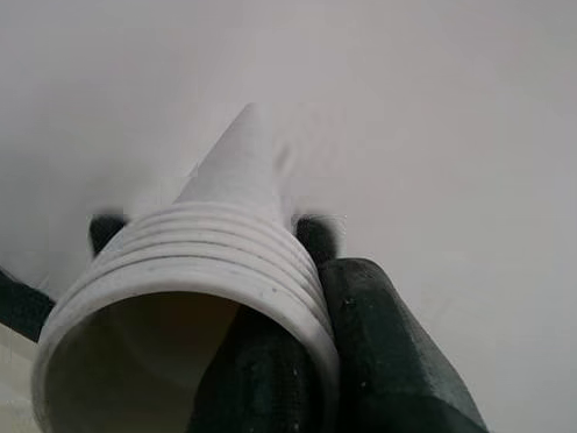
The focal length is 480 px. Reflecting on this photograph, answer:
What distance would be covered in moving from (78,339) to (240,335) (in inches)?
1.15

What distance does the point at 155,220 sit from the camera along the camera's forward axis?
0.243 feet

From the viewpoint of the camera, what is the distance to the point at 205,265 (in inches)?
2.46

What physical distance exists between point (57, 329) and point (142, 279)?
0.048 feet

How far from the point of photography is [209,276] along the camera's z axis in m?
0.061

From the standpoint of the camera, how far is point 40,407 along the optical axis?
0.068 m

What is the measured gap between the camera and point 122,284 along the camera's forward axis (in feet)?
0.201

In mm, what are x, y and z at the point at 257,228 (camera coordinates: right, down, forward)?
(-5, 2, 75)

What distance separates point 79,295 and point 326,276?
0.038 m

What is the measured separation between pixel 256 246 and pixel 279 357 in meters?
0.018

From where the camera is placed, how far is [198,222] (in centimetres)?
7.2

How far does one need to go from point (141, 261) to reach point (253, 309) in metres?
0.017

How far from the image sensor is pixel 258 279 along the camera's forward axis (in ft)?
0.210

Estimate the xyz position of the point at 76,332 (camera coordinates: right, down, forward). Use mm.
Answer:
(-32, 18, 70)

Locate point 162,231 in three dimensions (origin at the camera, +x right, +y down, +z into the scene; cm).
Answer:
(-1.9, 0.2, 7.0)

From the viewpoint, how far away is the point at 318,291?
0.073 meters

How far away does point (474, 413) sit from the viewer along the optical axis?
0.198ft
